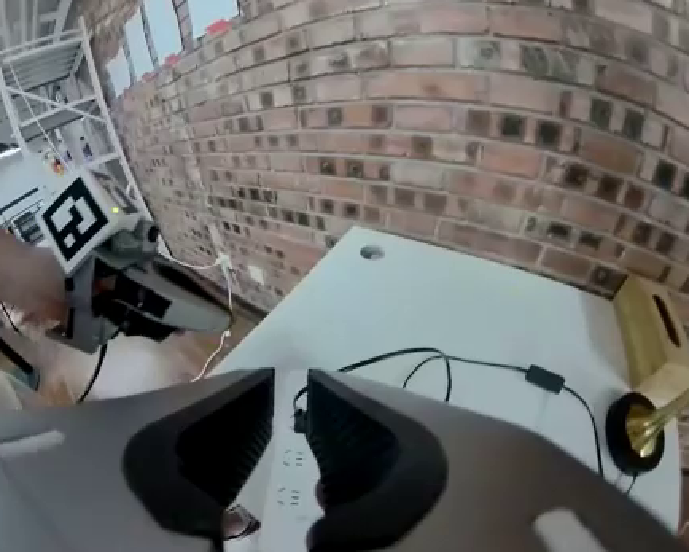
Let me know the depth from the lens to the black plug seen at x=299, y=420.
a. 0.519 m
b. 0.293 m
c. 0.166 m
b

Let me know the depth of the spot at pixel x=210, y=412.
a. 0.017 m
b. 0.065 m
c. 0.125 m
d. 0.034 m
b

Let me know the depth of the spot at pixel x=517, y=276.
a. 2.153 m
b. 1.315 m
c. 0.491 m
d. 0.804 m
c

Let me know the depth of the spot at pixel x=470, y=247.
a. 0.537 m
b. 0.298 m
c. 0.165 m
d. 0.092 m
a

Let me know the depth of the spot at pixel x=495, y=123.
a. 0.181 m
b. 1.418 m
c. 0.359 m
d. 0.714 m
c

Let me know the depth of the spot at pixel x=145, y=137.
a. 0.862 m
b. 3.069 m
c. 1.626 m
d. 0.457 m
a

